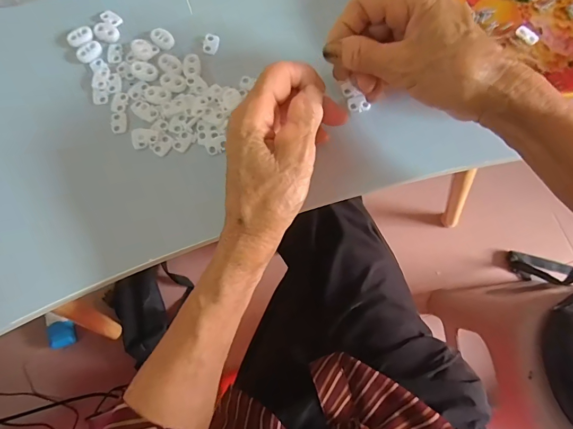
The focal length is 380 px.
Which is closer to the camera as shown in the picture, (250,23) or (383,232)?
(250,23)

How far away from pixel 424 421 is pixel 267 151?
299 millimetres

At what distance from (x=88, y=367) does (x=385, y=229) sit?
3.015 ft

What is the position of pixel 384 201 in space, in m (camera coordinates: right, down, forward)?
(0.264, -0.035, 1.020)

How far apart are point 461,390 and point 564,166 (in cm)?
25.8

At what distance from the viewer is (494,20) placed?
0.315m

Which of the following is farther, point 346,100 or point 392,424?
point 392,424

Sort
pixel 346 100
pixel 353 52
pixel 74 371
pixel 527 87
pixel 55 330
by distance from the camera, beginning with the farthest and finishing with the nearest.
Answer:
pixel 74 371, pixel 55 330, pixel 346 100, pixel 353 52, pixel 527 87

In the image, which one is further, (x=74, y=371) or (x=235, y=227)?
(x=74, y=371)

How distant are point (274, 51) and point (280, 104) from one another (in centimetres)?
10.5

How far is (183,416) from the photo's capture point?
9.73 inches

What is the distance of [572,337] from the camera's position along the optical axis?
0.639 m

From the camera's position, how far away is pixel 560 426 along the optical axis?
0.620 metres

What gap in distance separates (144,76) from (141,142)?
5.9 cm

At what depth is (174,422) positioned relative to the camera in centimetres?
24.3

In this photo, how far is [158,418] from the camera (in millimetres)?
239

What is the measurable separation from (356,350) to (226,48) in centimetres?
32.7

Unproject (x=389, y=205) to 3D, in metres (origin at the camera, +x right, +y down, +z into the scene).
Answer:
(0.277, -0.024, 1.021)

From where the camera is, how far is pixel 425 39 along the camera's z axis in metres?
0.223

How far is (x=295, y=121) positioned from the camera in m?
0.233

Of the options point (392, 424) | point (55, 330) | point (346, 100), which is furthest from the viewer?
point (55, 330)

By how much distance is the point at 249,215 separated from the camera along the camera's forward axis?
23.1 cm

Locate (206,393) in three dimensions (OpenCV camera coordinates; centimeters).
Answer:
(-5.5, 12.4, 26.1)
